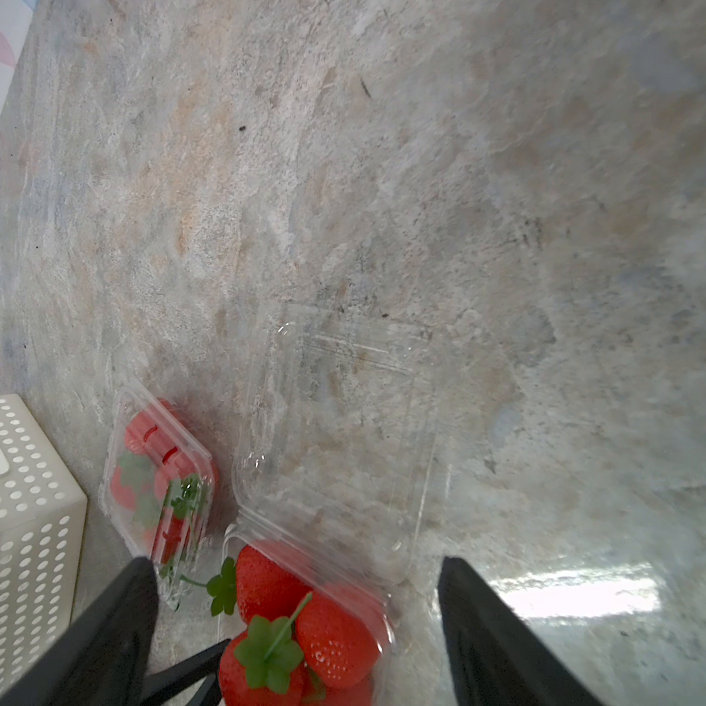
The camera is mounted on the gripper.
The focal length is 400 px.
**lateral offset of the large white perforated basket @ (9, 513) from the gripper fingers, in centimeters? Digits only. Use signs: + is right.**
-25.7

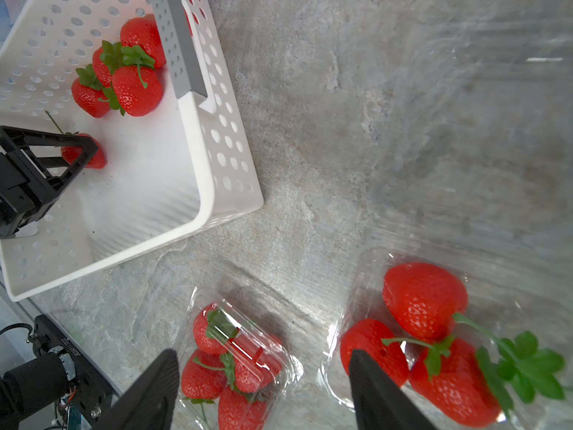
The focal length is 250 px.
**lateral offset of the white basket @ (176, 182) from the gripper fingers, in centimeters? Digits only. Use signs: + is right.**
-9.4

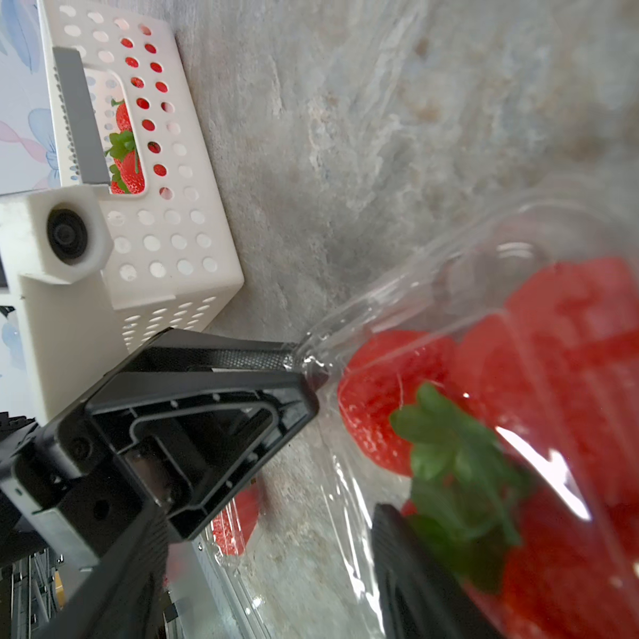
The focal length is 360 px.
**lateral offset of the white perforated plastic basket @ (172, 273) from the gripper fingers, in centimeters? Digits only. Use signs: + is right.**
-6.0

